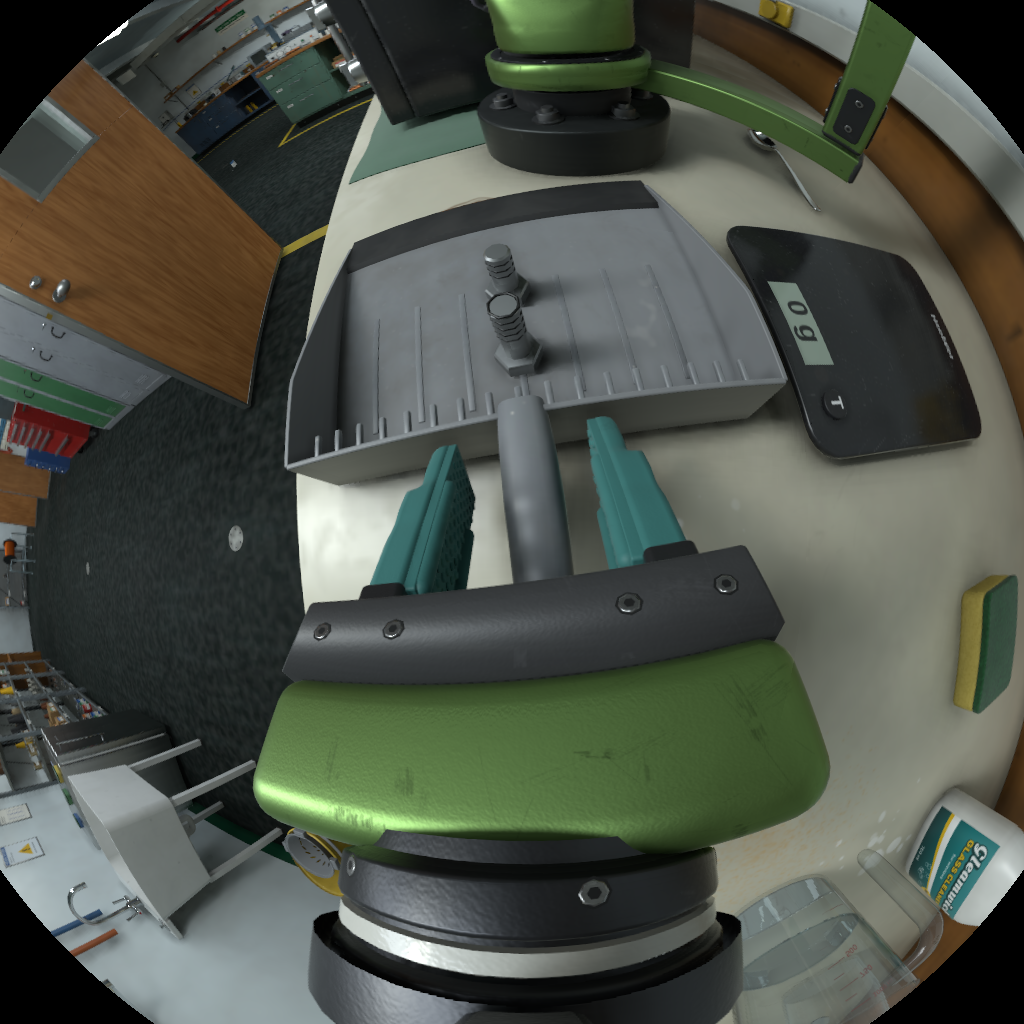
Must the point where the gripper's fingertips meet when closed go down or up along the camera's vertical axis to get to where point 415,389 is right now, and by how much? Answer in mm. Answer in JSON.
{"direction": "up", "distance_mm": 51}

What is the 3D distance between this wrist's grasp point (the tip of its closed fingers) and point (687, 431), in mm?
94

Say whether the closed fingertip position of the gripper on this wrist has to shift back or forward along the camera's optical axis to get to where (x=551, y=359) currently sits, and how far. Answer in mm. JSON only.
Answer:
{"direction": "forward", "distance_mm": 43}

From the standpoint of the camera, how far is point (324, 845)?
82.1 cm

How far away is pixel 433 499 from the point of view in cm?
11.8

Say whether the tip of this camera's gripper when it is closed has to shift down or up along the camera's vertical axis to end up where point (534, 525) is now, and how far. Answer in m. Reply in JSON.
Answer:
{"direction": "down", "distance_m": 0.026}

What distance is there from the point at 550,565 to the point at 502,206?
263 millimetres

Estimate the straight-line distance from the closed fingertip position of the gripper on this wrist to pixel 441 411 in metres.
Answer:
0.077

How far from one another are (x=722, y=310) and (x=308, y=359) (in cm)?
24.0

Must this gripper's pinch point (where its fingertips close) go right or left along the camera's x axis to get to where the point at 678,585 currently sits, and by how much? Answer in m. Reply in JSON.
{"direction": "right", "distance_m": 0.022}

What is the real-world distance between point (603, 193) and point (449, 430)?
0.229 m

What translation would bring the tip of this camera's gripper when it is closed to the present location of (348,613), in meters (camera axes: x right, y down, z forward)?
(-0.041, 0.042, -0.080)

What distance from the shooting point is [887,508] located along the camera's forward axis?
15.1 centimetres

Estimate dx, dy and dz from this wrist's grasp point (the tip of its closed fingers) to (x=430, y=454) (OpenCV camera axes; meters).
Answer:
(-0.047, -0.008, 0.030)

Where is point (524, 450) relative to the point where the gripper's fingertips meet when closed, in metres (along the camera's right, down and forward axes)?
(-0.002, -0.002, -0.012)

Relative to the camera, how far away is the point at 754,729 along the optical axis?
0.037m

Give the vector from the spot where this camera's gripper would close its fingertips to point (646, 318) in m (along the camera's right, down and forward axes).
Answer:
(0.071, -0.091, 0.036)

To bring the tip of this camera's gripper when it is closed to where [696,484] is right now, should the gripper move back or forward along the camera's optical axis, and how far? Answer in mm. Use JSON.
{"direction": "forward", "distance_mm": 26}

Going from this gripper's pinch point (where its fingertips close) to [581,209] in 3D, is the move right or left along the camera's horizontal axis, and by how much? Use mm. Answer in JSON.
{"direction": "right", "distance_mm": 43}

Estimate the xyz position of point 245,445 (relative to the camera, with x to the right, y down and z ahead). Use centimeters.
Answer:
(-117.5, -29.3, 135.4)
